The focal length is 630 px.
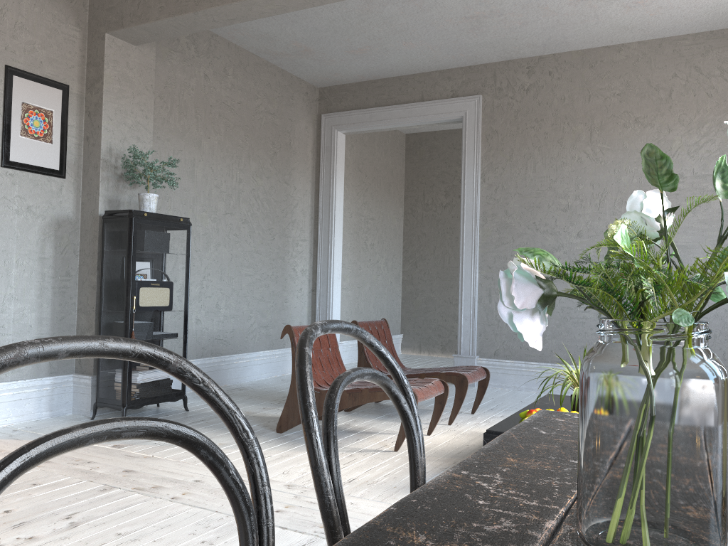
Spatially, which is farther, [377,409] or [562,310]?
[562,310]

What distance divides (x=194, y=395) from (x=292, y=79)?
3.58 m

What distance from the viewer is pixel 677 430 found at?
0.54m

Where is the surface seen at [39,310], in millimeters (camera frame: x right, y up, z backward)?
(-2439, -259, -4366)

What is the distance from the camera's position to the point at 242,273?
625 cm

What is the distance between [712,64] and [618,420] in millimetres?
5919

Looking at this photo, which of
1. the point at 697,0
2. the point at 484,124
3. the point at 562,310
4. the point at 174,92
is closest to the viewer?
the point at 697,0

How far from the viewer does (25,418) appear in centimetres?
427

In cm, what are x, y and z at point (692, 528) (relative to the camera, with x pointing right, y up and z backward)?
(26, -22, -54)

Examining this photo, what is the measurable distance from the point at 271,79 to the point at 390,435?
4.15 metres

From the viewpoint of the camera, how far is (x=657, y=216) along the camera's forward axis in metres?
0.68

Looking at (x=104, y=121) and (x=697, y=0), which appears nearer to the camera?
(x=104, y=121)

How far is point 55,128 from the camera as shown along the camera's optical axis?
445 centimetres

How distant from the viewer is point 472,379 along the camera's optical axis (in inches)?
181

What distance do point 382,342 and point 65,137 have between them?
2.81m

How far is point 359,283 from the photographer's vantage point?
8.31 metres

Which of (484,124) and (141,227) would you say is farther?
(484,124)

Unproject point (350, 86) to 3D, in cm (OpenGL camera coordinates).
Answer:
(-47, 213, -719)

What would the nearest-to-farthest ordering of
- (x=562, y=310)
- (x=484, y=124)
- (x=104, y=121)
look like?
1. (x=104, y=121)
2. (x=562, y=310)
3. (x=484, y=124)

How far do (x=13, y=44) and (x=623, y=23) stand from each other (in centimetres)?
471

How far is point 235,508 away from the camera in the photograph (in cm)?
71

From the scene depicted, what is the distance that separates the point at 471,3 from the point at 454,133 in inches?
158

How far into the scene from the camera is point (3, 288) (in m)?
4.14
